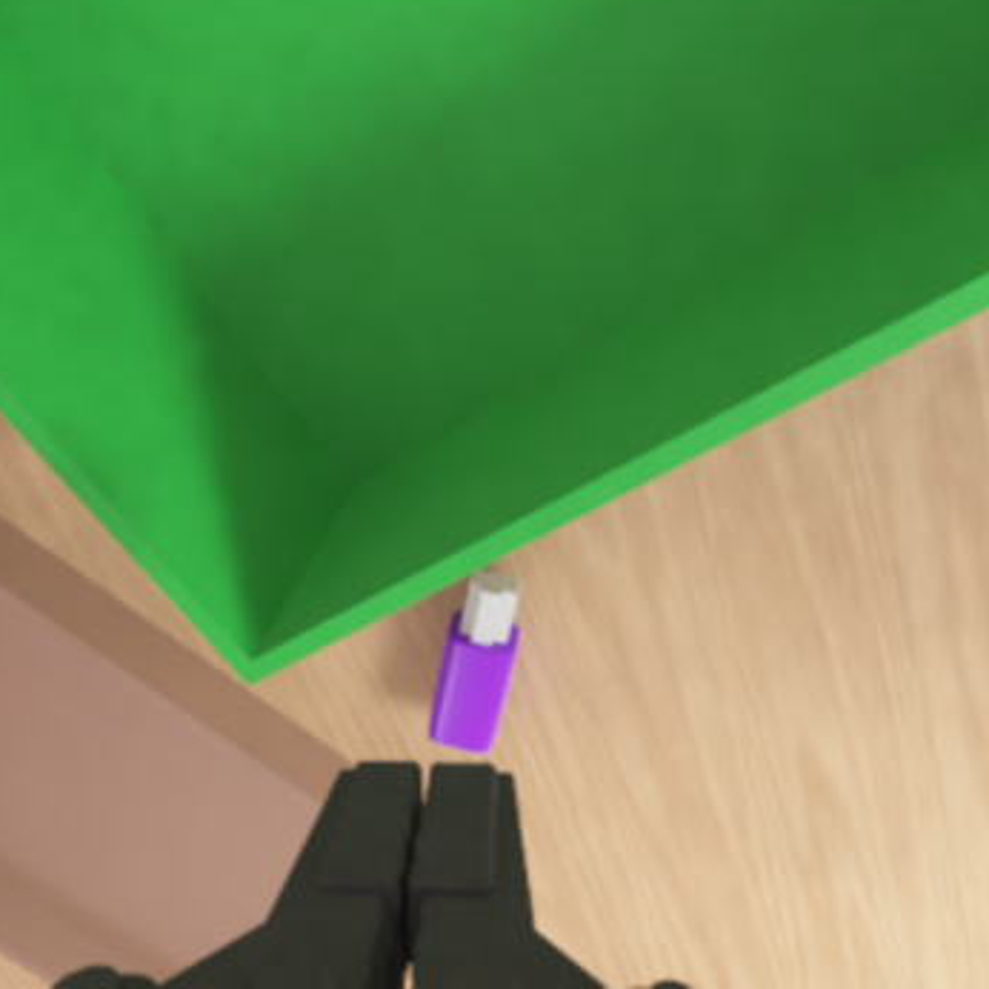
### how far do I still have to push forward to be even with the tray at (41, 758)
approximately 13.9 cm

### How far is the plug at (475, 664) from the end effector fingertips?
approximately 10.8 cm

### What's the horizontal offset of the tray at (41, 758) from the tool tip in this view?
left by 13.4 cm

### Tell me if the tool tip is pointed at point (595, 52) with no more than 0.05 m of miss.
nope

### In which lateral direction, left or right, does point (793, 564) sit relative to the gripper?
right

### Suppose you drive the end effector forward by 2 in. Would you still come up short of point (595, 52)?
yep

